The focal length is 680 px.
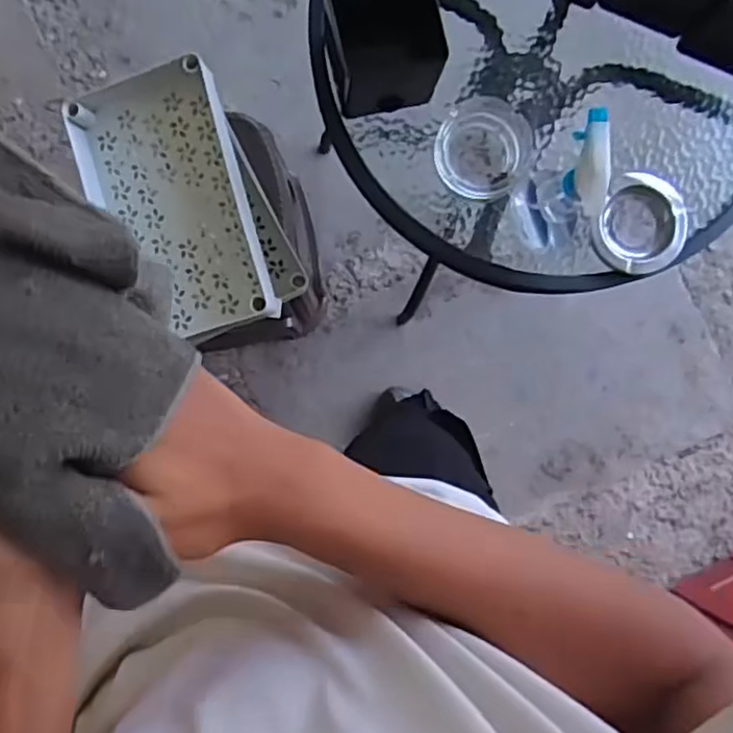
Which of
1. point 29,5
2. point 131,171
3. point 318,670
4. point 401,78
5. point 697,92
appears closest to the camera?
point 318,670

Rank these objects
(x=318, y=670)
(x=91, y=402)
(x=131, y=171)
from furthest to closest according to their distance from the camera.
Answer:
(x=131, y=171) > (x=318, y=670) > (x=91, y=402)

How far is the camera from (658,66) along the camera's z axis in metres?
0.85

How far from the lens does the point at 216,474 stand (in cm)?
30.3

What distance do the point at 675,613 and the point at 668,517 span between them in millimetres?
1378

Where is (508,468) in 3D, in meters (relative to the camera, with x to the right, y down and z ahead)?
(0.329, 0.235, 1.584)

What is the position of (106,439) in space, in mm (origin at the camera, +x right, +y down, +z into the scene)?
(-101, 29, 266)

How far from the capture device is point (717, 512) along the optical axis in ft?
5.24

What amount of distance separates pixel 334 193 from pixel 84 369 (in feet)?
4.32

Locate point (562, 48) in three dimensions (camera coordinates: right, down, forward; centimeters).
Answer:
(24.3, -39.4, 84.7)

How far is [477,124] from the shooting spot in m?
0.80

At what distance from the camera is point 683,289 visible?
5.213ft

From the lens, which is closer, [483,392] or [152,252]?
[152,252]

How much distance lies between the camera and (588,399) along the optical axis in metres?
1.56

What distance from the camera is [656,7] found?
2.684 feet

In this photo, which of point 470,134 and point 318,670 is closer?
point 318,670

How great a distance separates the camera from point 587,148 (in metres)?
0.64

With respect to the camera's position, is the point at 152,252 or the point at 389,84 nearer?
the point at 389,84

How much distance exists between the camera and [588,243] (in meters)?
0.82

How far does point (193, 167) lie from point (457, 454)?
1.746 feet

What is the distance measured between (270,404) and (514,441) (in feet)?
1.86

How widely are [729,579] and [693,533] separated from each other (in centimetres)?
12.8

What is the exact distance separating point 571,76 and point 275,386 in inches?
35.43
